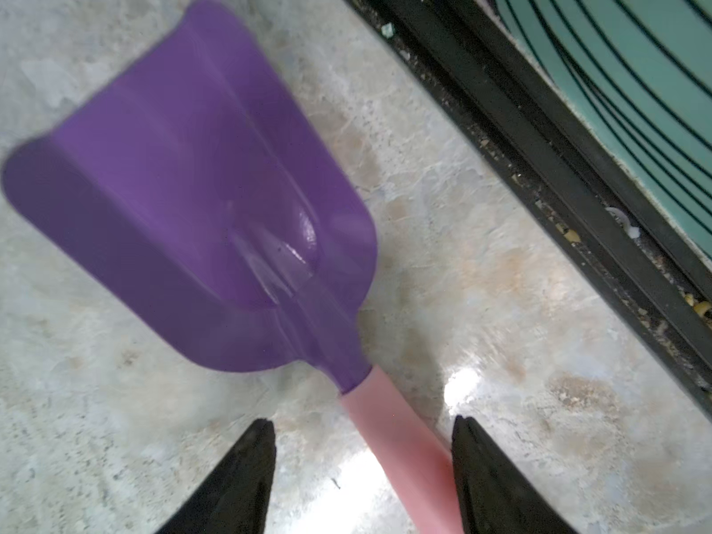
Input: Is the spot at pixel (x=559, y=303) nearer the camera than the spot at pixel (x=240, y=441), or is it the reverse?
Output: spot at pixel (x=240, y=441)
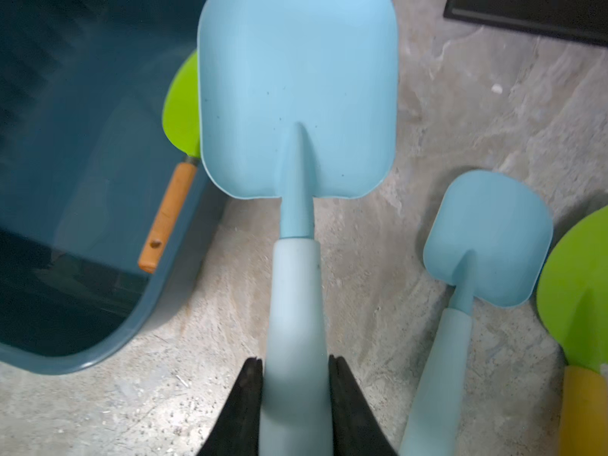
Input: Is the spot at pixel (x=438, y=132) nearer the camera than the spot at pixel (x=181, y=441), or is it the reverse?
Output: spot at pixel (x=181, y=441)
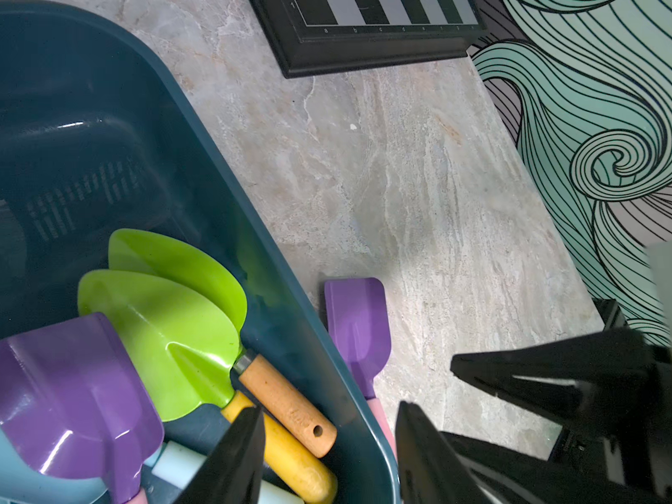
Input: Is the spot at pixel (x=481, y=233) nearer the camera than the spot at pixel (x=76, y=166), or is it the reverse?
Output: spot at pixel (x=76, y=166)
